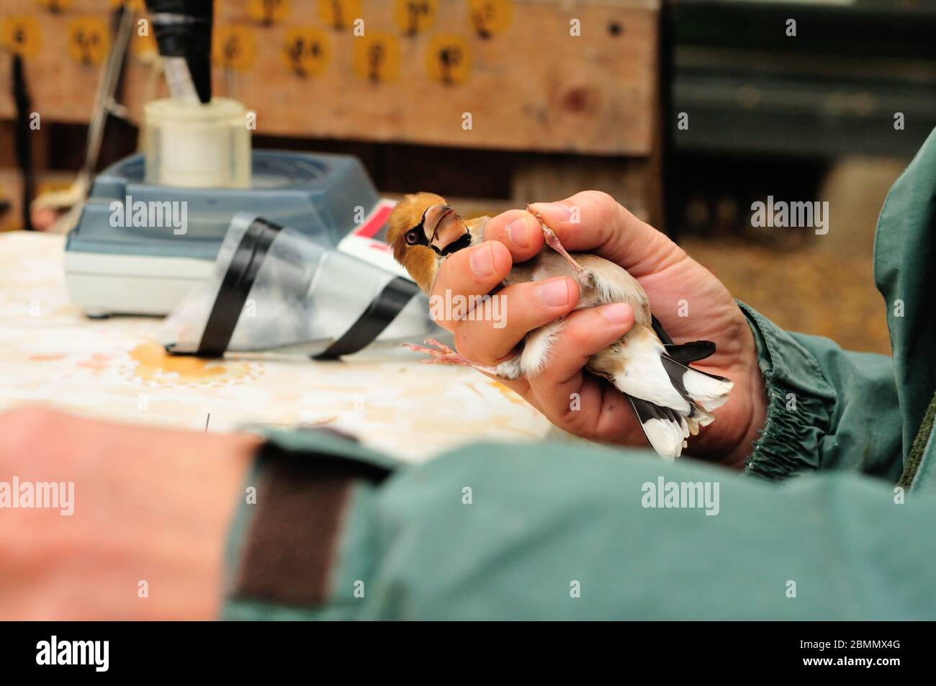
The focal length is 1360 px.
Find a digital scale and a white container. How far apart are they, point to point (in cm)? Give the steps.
Digital scale: pixel (208, 214), depth ≈ 87.8 cm
White container: pixel (196, 143), depth ≈ 90.8 cm
Offset across the image ≈ 5.2 cm
Depth offset = 90.8 − 87.8 = 3.0 cm
Total distance = √(offset across the image² + depth offset²) = √(5.2² + 3.0²) = 6.0 cm
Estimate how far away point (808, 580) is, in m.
0.427
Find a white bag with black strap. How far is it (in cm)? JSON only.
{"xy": [293, 300], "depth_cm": 79.6}
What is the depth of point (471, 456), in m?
0.431
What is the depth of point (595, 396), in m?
0.713
